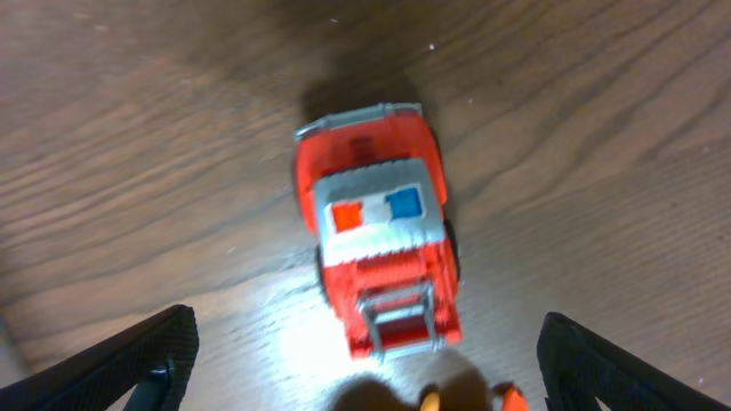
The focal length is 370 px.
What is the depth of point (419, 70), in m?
0.172
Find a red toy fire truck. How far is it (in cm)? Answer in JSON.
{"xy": [371, 186], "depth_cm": 11.7}
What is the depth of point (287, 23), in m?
0.168
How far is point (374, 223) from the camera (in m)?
0.116
